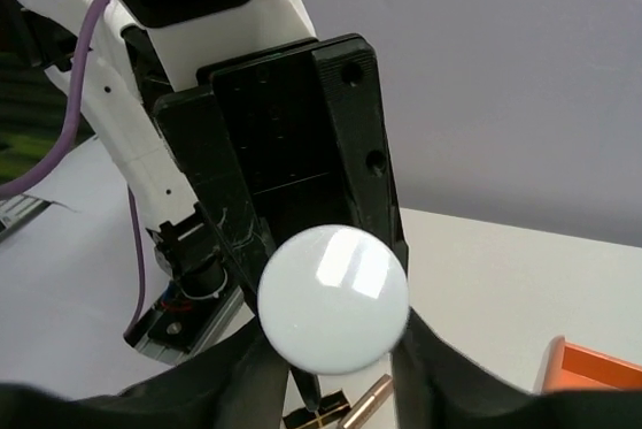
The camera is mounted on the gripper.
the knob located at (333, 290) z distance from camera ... 8.9 centimeters.
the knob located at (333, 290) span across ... 3.1 centimeters.
